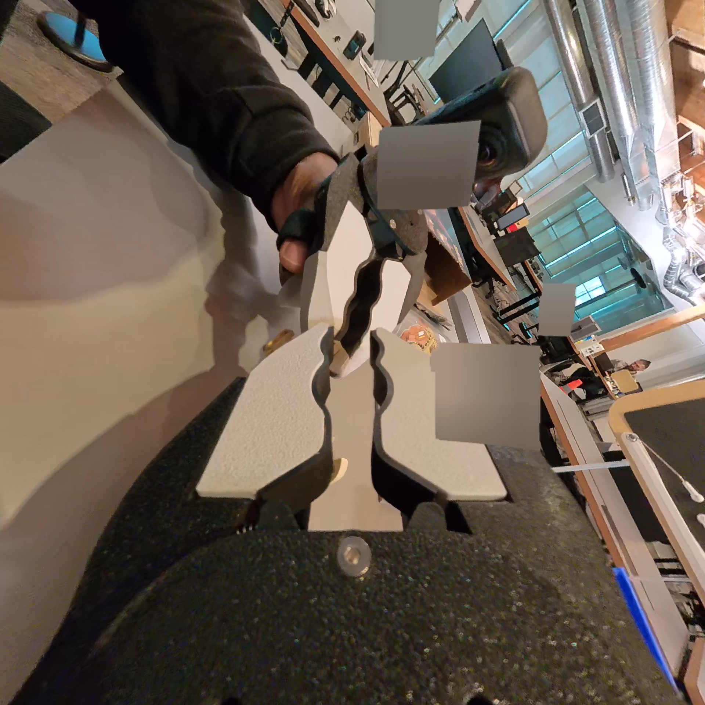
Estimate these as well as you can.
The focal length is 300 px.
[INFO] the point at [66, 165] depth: 19.4 centimeters
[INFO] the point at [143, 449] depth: 15.7 centimeters
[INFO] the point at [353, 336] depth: 16.8 centimeters
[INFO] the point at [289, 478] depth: 6.6 centimeters
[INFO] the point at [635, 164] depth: 480.3 centimeters
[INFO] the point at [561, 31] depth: 435.5 centimeters
